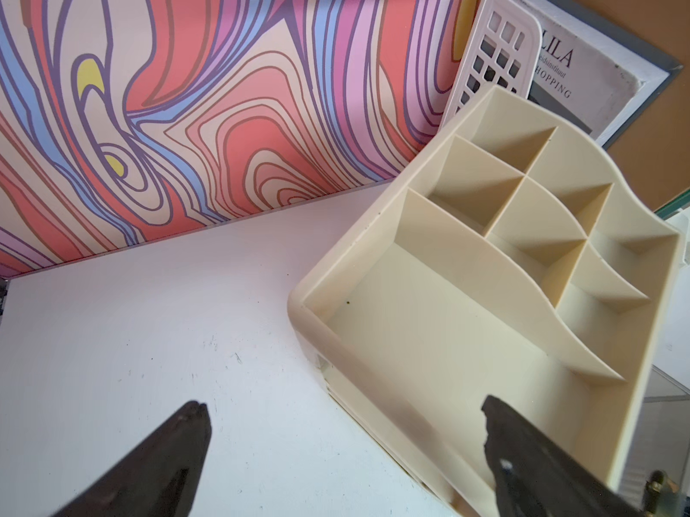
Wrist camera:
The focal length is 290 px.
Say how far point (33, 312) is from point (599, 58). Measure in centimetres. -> 71 cm.
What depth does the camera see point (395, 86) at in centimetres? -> 41 cm.
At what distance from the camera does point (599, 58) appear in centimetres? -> 24 cm.
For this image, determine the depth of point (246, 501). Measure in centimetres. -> 32 cm.
